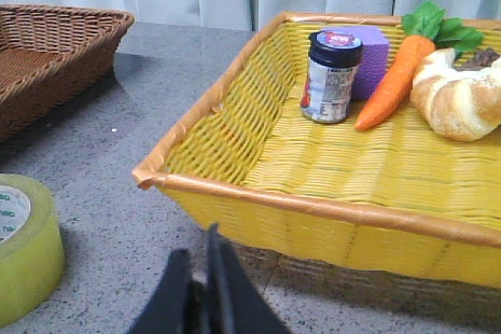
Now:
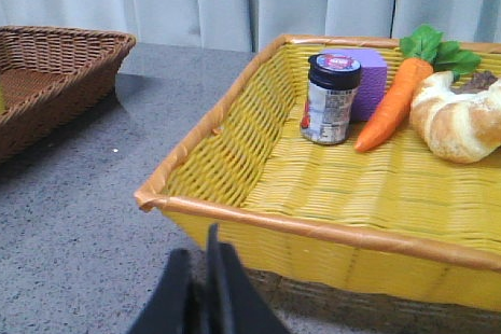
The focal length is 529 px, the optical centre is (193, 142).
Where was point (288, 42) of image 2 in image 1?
[288, 20]
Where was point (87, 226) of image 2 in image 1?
[86, 206]
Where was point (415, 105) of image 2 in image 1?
[416, 82]
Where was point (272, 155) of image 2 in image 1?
[271, 134]
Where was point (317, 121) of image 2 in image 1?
[317, 99]
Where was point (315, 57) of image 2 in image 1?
[315, 35]
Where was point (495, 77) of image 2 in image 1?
[497, 54]
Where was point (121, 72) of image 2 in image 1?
[119, 52]
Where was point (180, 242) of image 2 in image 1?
[179, 221]
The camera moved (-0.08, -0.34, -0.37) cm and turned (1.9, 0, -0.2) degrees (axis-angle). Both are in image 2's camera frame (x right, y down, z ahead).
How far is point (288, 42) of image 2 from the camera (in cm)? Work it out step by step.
Same point in image 1: (288, 20)
Lens distortion: small
Corrected for the turn = (288, 20) rotated by (-1.9, 0, 0.2) degrees = (288, 39)
Parallax in y = 39 - 42 = -3 px, too small to triangulate
Estimated depth ≈ 61.8 cm
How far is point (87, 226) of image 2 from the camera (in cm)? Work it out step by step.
Same point in image 1: (86, 206)
Lens distortion: small
Corrected for the turn = (86, 206) rotated by (-1.9, 0, 0.2) degrees = (85, 224)
Parallax in x = 85 - 87 = -2 px, too small to triangulate
Estimated depth ≈ 43.7 cm
